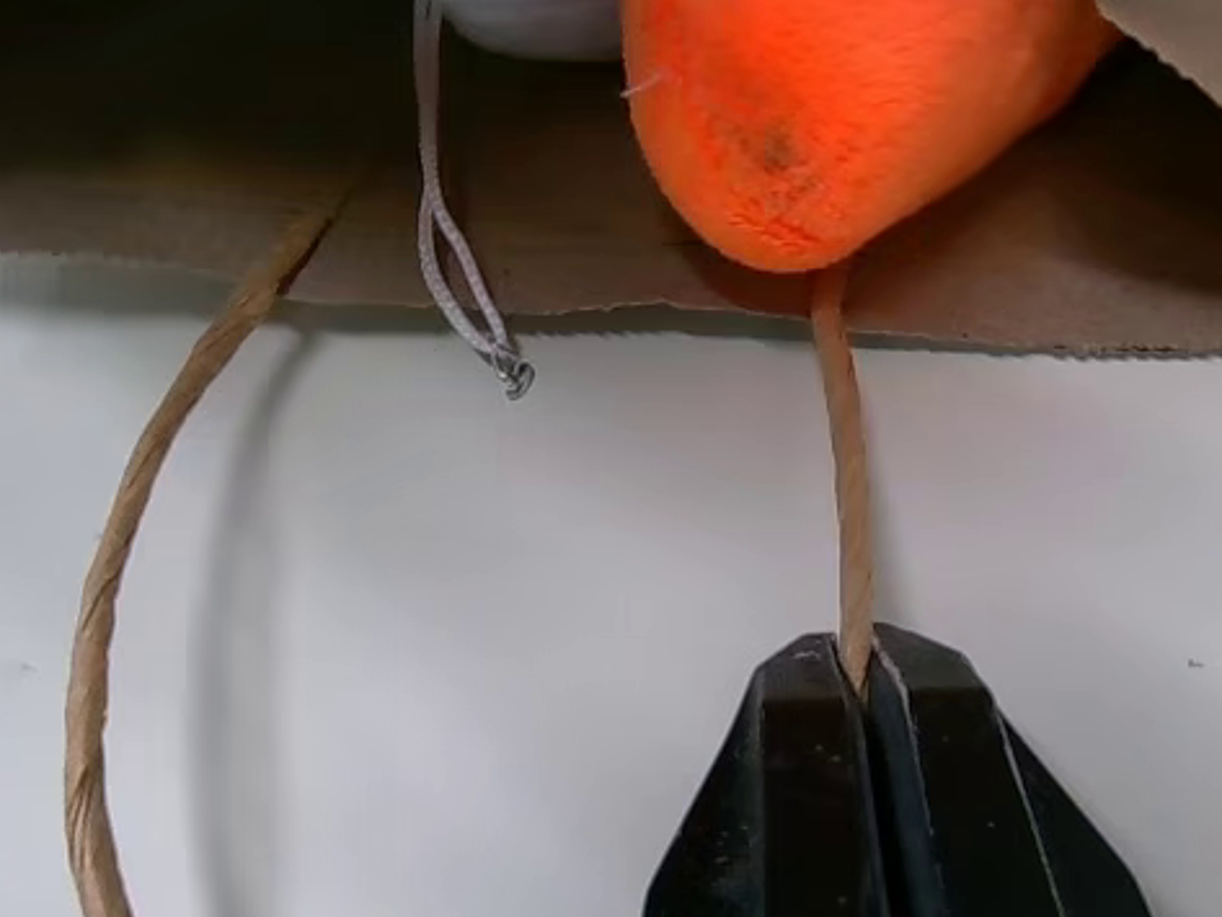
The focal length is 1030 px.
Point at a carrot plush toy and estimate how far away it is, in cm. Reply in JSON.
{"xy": [820, 81], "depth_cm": 9.5}
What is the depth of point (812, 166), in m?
0.10
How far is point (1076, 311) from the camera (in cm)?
11.5
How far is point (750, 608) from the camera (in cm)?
10.9
